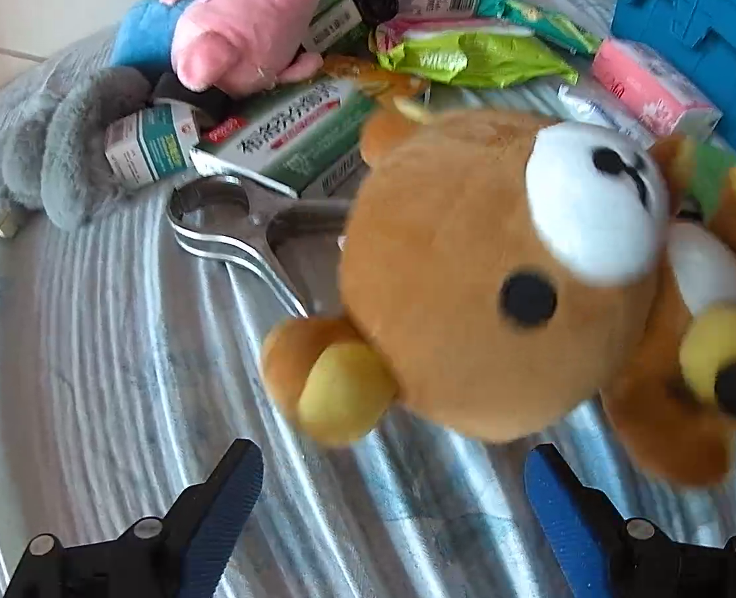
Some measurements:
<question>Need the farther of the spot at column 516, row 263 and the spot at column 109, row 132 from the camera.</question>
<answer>The spot at column 109, row 132.</answer>
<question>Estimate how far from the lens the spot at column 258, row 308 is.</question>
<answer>17.8 cm.</answer>
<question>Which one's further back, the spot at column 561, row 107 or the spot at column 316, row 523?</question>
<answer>The spot at column 561, row 107.</answer>
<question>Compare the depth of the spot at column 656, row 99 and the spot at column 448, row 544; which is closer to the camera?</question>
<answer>The spot at column 448, row 544.</answer>
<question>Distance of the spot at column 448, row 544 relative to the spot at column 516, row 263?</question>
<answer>10.9 cm.</answer>
